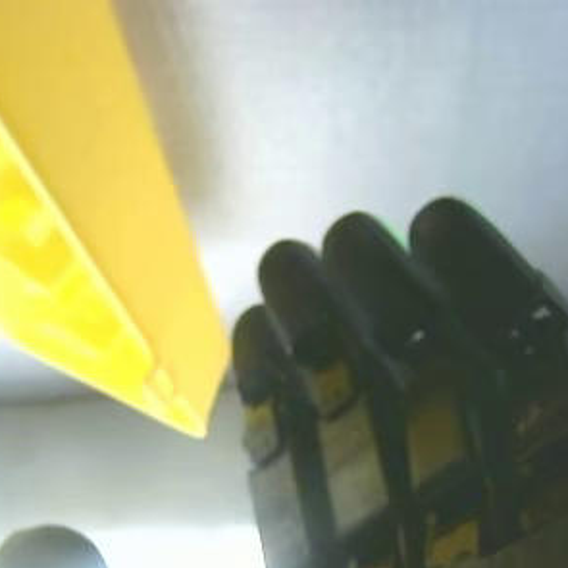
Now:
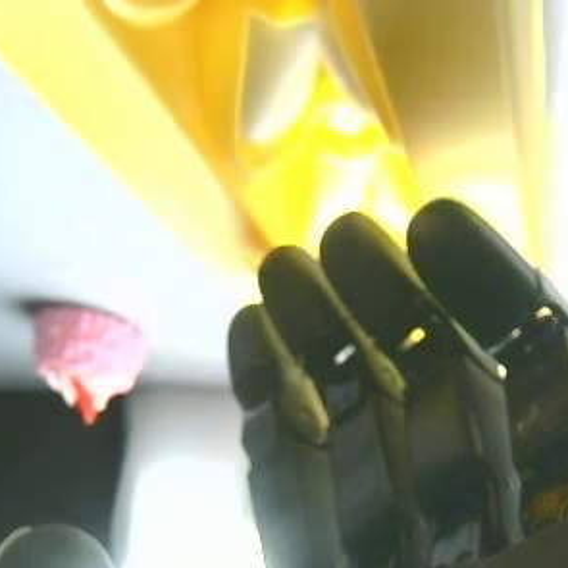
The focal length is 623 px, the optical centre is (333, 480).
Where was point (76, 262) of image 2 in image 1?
out of view
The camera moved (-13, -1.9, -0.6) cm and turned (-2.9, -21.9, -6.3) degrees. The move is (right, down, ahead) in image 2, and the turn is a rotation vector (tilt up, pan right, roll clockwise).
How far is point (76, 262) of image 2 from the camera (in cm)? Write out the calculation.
In image 1: out of view, so can't triangulate
Estimated depth ≈ 32.0 cm
